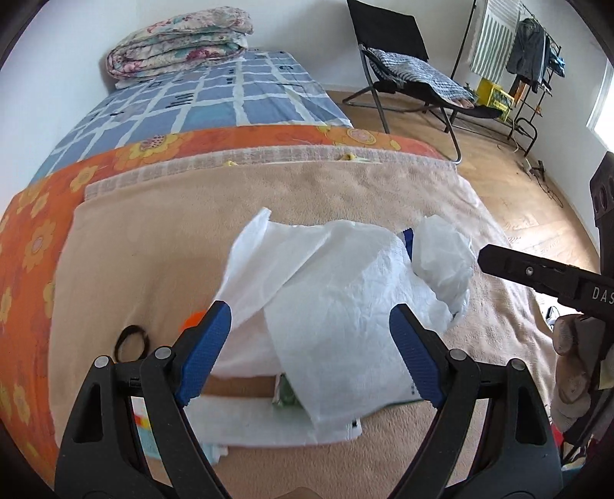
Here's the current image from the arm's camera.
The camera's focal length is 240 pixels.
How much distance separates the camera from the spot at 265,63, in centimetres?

86.4

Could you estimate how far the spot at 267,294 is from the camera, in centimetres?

14.2

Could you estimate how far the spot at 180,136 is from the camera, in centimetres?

35.7

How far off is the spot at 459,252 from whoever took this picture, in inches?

6.4

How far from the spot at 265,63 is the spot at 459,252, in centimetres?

114.8

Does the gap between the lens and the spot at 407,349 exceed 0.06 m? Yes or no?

Yes

